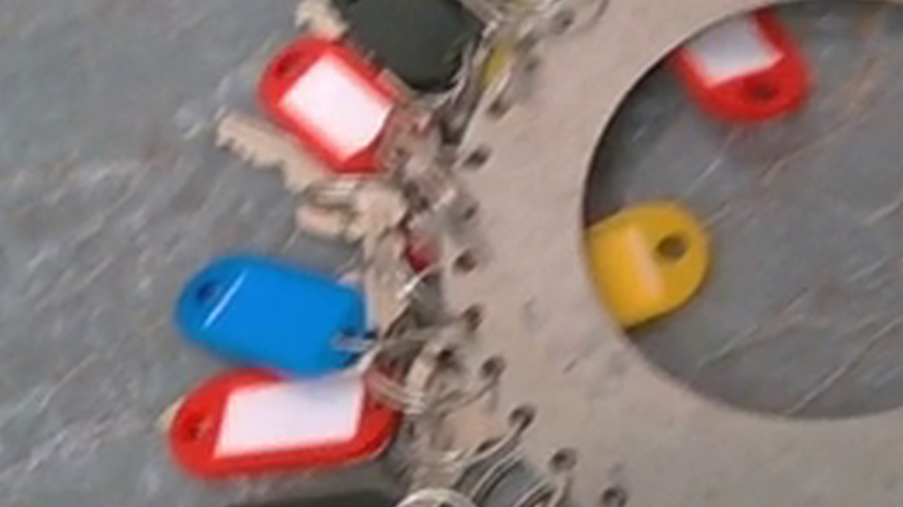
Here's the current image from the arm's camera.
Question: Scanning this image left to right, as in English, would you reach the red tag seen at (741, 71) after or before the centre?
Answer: after

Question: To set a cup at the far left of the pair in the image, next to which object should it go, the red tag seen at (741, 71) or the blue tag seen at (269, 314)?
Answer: the blue tag

